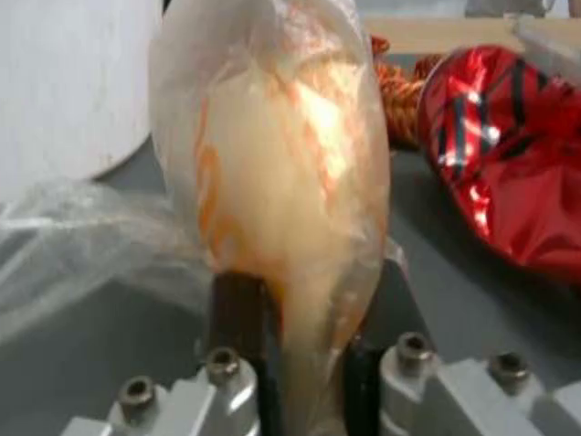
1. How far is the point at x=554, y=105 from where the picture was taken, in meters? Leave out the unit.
0.189
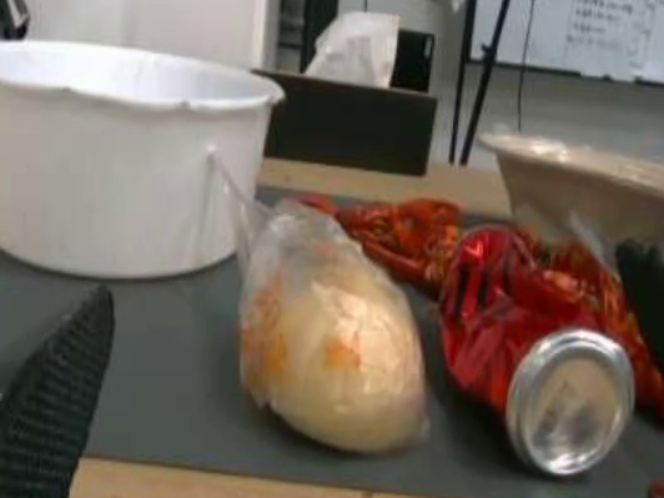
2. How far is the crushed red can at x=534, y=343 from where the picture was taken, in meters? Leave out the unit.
0.248
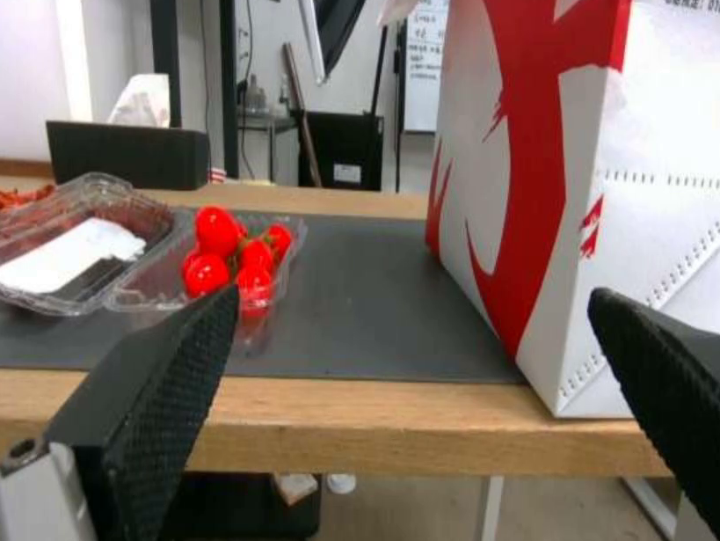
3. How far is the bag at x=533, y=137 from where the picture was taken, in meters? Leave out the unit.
0.226
